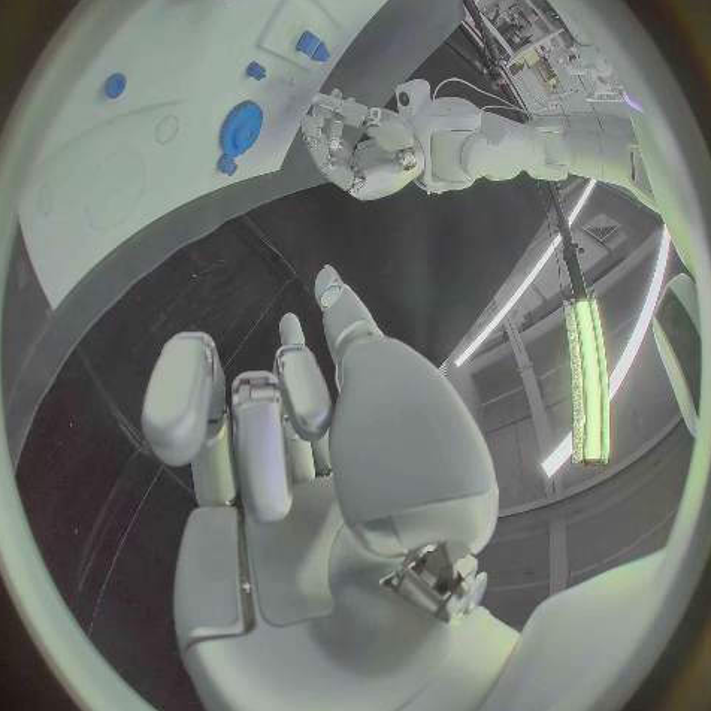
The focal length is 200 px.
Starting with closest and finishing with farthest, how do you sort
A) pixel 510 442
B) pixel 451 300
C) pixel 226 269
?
pixel 226 269 → pixel 451 300 → pixel 510 442

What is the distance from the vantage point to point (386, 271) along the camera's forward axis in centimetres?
111.2

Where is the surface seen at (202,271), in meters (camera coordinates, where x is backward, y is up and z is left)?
(-0.701, 0.297, 0.665)

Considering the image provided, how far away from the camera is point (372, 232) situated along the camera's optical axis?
3.263 feet

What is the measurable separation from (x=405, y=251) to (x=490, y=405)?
7.635ft

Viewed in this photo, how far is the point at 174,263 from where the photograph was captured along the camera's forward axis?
615mm

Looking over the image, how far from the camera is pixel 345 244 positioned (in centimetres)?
101.6

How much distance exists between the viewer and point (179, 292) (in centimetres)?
62.9

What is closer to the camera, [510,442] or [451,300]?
[451,300]

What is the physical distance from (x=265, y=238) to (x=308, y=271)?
0.280m

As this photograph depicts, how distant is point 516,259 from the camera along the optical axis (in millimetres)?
1080

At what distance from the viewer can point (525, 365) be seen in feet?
6.437

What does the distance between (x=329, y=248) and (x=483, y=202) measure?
93.1cm

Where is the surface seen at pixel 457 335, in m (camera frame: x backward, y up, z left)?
(-1.370, 0.117, -0.746)

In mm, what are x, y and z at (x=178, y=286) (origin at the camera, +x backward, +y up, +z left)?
(-626, 232, 732)

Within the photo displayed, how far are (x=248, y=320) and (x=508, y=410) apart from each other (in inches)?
117.99

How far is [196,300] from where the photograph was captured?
673 millimetres

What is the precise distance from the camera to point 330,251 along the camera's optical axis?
1029 mm

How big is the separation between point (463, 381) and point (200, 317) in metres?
2.824

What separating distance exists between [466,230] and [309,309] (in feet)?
3.219

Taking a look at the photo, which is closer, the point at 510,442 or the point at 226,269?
the point at 226,269

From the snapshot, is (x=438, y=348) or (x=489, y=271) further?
(x=438, y=348)

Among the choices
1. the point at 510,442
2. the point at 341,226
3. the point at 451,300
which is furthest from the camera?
the point at 510,442
